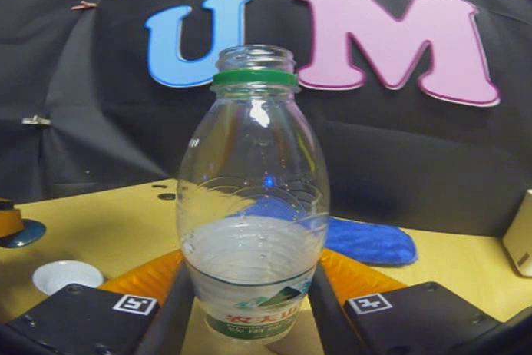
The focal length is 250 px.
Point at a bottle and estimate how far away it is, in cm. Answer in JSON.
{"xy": [254, 191], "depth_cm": 9.0}
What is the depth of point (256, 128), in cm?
9.0
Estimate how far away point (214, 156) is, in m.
0.093
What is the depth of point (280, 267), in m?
0.095
